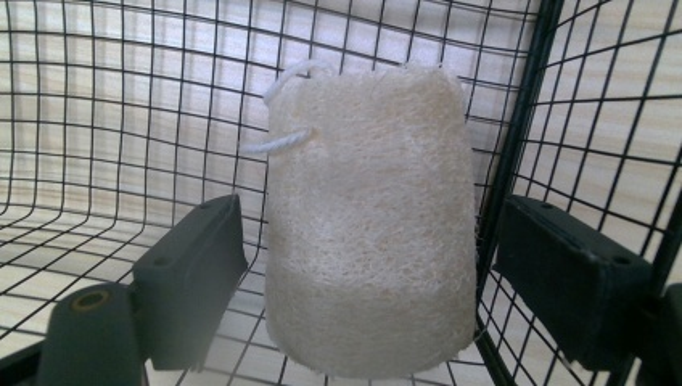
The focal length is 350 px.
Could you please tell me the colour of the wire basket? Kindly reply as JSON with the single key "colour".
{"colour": "black"}
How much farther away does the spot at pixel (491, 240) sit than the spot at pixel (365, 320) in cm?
about 5.8 cm
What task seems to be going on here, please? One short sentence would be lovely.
The gripper seems to be picking up a loofah from a wire basket, or placing it there.
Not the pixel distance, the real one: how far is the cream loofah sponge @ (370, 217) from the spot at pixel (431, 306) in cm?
about 2.7 cm
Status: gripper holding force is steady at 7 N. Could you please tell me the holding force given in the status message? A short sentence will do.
The gripper's holding force is 7 N.
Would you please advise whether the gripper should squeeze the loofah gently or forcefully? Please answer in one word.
Gently
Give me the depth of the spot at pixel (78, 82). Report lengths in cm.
about 14.9 cm
